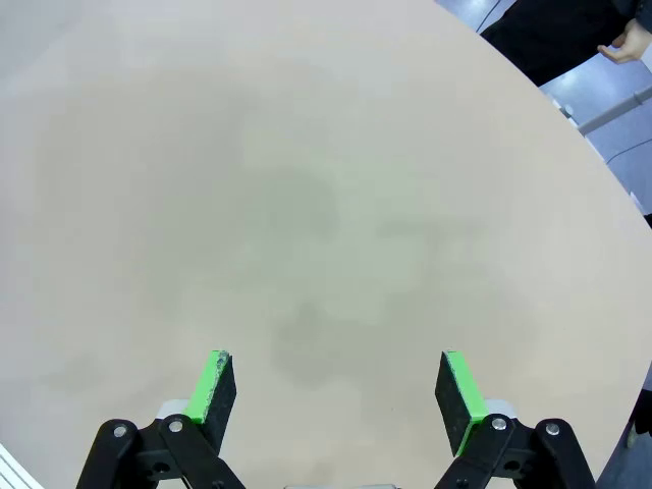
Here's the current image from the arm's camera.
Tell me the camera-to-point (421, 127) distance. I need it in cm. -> 28.6 centimeters
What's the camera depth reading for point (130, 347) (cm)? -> 22.6 centimeters
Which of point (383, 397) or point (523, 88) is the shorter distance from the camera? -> Point (383, 397)
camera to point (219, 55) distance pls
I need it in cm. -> 26.5 centimeters
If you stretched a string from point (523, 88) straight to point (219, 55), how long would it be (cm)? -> 29.4 centimeters
